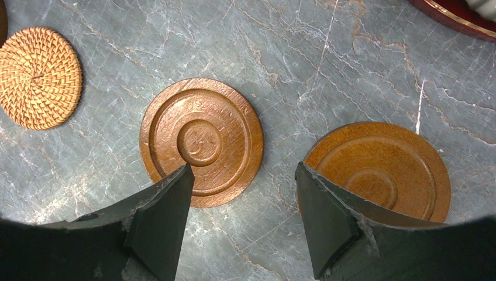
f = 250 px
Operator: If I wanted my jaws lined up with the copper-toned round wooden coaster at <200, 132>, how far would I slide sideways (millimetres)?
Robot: 38mm to the left
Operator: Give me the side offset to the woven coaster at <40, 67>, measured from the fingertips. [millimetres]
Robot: 195mm to the left
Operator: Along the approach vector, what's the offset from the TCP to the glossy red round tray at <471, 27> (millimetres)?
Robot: Approx. 80mm
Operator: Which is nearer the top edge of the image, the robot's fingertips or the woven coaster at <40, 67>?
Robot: The woven coaster at <40, 67>
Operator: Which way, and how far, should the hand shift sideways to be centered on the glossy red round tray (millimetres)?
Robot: 149mm to the right
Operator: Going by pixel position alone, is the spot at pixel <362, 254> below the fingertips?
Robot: Yes
